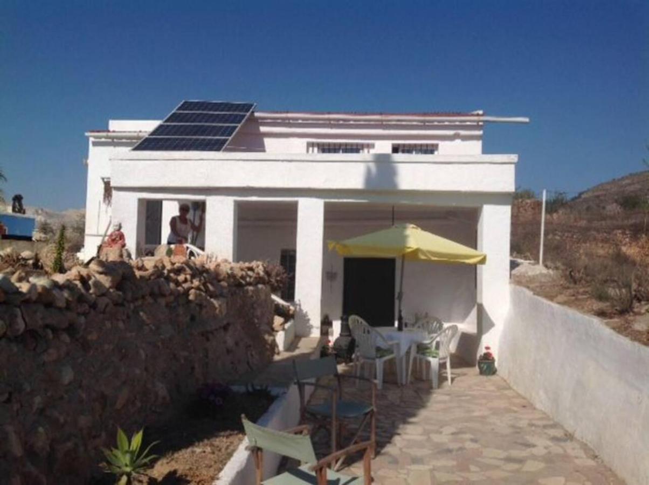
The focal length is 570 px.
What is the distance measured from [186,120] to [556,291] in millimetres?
9416

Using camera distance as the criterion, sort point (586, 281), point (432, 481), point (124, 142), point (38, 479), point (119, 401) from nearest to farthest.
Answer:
point (38, 479), point (119, 401), point (432, 481), point (586, 281), point (124, 142)

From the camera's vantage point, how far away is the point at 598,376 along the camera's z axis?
585 centimetres

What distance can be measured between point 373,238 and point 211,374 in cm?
402

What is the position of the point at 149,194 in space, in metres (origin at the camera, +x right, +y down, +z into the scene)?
(-3.44, -0.93, 11.27)

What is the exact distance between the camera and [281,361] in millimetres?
8945

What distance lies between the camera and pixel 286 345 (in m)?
10.2

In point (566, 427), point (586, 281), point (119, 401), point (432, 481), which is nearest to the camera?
point (119, 401)

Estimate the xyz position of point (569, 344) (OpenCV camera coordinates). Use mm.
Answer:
(2900, 1203, 6805)

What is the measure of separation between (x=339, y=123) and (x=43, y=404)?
1184cm

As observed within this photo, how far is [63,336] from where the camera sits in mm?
3617

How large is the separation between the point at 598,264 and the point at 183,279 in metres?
6.32

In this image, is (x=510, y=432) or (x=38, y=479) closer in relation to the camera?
(x=38, y=479)

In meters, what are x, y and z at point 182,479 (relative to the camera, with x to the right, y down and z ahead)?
(-0.93, 1.55, 3.76)

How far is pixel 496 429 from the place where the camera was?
6883mm

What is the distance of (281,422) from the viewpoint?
223 inches

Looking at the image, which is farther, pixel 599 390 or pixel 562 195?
pixel 562 195

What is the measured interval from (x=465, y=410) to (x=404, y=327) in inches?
166

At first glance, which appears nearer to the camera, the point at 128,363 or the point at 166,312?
the point at 128,363

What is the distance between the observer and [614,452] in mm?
5336

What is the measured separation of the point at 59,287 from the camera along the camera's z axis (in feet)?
11.9

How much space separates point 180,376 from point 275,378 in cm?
203

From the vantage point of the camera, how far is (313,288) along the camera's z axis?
11141 millimetres
